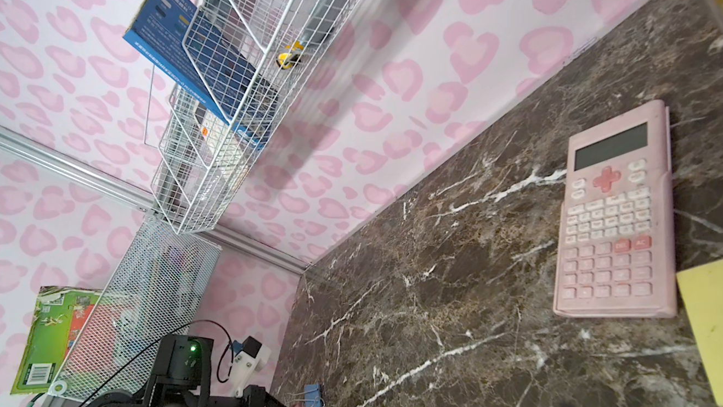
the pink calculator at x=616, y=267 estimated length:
6in
